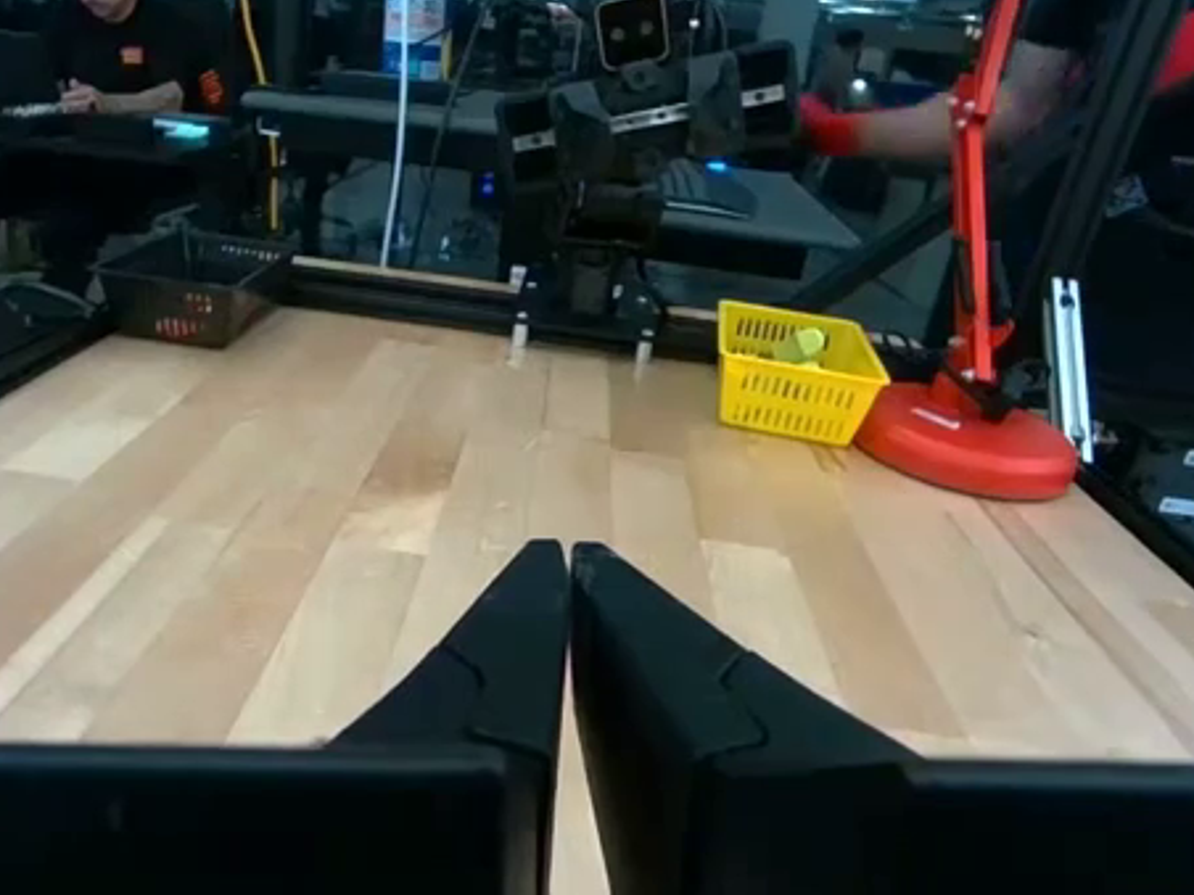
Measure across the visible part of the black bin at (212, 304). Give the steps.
Actual size ~ 14.5 cm
Opposite edges: (98, 275), (275, 300)
Size in the image = sqrt((275 - 98)**2 + (300 - 275)**2) = 179 px
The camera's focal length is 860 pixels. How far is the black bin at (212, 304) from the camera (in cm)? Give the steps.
Distance = focal length * actual size / size in the image = 860 * 14.5 / 179 = 69.7 cm
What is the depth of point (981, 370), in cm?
58.6
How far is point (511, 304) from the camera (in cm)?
78.9
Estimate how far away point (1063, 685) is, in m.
0.385
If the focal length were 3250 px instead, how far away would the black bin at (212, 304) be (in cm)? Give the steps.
Distance = focal length * actual size / size in the image = 3250 * 14.5 / 179 = 263.3 cm
